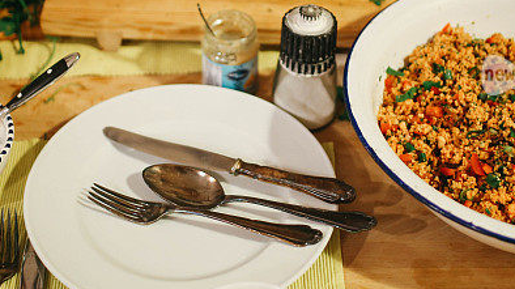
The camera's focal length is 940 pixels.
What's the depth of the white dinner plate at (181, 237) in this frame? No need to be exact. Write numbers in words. eighty centimetres
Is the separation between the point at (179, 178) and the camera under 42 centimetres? no
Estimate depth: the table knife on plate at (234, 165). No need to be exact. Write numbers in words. eighty-three centimetres
